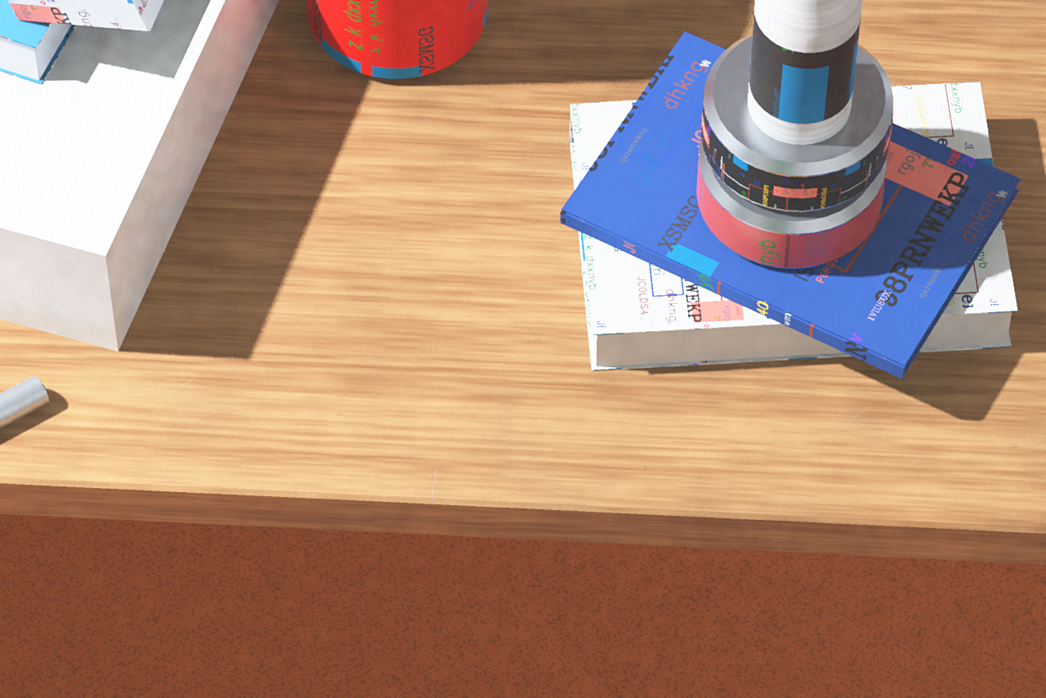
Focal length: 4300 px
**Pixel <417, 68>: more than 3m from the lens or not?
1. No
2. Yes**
1

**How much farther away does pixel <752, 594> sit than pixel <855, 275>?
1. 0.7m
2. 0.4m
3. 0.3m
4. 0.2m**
1

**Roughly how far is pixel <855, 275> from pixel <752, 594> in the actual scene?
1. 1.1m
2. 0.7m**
2

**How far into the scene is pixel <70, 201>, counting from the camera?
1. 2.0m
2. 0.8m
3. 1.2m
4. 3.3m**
1

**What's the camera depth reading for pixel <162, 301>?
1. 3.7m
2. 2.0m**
2

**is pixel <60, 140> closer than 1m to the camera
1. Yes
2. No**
2

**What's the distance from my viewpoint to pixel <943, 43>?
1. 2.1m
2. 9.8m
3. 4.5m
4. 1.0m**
1

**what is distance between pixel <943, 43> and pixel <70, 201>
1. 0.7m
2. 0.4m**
2

